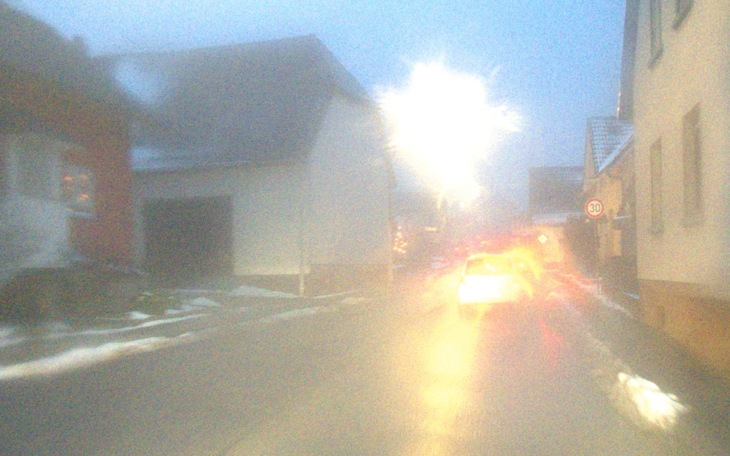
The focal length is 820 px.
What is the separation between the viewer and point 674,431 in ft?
22.7

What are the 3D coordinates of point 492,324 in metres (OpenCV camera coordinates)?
(2.98, 2.15, 18.99)

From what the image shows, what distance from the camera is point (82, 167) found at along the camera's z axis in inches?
828

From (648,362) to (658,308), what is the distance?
4251 millimetres

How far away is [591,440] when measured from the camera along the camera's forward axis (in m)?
6.65

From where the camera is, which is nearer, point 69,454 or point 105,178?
point 69,454

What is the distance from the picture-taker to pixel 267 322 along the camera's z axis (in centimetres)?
1847

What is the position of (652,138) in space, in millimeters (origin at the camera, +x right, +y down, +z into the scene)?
(5020, -1500, 14115)

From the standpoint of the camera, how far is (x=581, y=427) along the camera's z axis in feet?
23.4

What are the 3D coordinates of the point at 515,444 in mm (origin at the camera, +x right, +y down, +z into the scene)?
(1204, 1648, 6457)

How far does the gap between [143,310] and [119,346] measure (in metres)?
6.01

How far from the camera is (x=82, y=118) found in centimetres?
2111

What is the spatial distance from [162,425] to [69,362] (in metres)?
4.24

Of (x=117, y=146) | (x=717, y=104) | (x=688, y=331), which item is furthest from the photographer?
(x=117, y=146)

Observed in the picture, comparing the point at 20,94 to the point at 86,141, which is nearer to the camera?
the point at 20,94

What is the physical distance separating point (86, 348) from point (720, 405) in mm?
8750

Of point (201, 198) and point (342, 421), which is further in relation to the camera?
point (201, 198)

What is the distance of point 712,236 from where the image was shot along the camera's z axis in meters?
9.79

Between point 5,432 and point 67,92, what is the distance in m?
13.8

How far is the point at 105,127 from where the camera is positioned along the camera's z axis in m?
22.2

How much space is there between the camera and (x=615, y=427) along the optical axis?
22.6 feet

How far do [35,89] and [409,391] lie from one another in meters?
13.7

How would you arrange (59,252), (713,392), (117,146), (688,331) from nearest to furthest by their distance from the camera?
1. (713,392)
2. (688,331)
3. (59,252)
4. (117,146)
